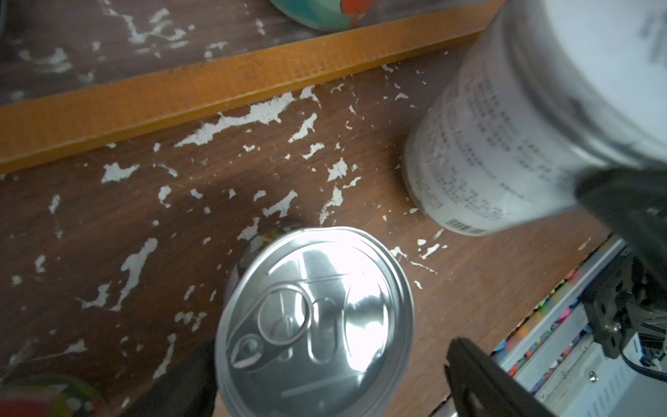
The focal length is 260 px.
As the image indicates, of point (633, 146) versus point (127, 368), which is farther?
point (127, 368)

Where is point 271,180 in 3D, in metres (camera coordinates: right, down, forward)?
(-0.035, -0.015, 0.147)

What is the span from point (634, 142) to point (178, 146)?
0.568 feet

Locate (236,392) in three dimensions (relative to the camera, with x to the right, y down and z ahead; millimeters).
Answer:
(-31, 54, 81)

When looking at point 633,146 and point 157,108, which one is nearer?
point 633,146

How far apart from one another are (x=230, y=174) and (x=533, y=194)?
0.464ft

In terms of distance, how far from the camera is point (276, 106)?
0.149 meters

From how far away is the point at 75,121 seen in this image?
3.83 inches

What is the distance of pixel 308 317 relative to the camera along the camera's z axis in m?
0.089

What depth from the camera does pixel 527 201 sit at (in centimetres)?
10.8

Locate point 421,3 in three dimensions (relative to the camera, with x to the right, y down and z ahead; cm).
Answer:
(6.4, -14.0, 18.6)

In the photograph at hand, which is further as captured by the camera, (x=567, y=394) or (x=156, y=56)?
(x=567, y=394)

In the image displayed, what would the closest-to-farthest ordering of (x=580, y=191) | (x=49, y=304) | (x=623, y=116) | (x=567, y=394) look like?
(x=623, y=116) < (x=580, y=191) < (x=49, y=304) < (x=567, y=394)

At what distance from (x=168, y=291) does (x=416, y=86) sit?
19.6 cm

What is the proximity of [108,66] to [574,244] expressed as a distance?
38.0cm

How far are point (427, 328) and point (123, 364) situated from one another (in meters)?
0.178

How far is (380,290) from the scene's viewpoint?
0.099 m

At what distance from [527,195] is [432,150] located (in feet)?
0.151

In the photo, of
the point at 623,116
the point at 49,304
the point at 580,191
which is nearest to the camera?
the point at 623,116

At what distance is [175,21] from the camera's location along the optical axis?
0.129 meters

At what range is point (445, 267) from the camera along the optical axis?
19.2 centimetres

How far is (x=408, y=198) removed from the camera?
0.181 metres

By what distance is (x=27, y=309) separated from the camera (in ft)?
0.354
